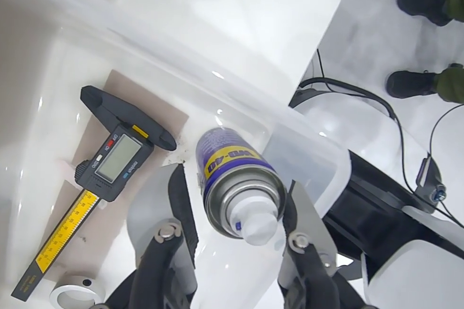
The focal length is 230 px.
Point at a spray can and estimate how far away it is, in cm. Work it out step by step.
Location: (243, 191)
Edge pixels: (207, 216), (264, 159)
Apparent size = sqrt((264 - 207)^2 + (216 - 159)^2) = 81 px
Real size ≈ 4.0 cm
Depth = focal length * real size / apparent size = 230 * 4.0 / 81 = 11.4 cm
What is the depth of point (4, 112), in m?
0.154
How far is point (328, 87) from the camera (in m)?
0.873
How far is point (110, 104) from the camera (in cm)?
15.8
